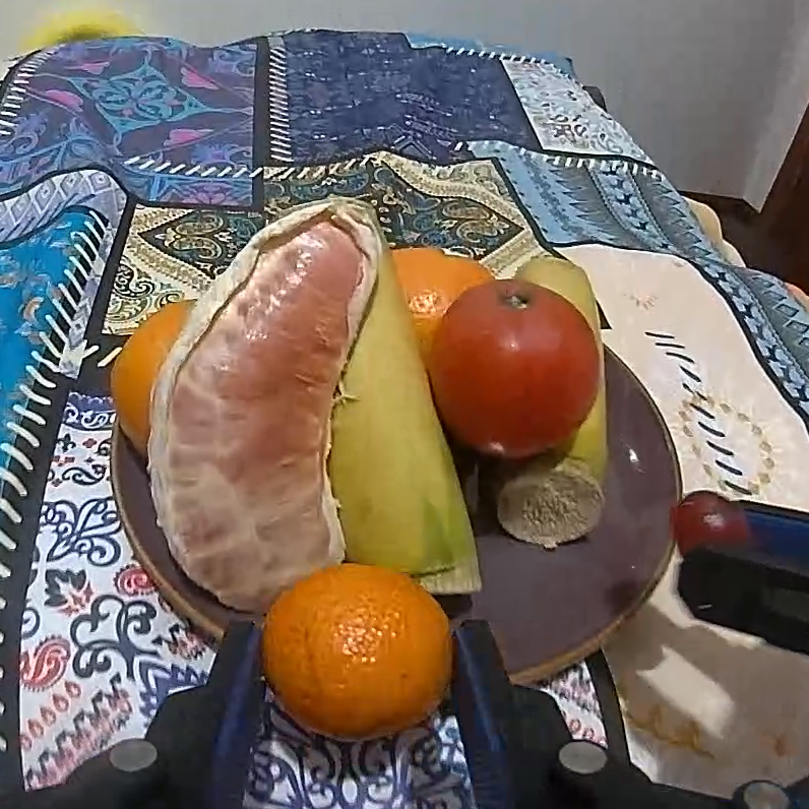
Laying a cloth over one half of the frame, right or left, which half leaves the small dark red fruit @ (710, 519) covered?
right

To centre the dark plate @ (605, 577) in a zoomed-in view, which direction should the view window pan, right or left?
right

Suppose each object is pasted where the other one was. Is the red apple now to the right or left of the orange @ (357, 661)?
left

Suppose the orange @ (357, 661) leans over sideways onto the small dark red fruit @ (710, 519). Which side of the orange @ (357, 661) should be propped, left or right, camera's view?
right

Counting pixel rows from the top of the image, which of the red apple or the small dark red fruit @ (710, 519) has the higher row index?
the small dark red fruit

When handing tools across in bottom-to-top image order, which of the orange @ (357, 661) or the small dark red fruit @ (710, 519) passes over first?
the orange

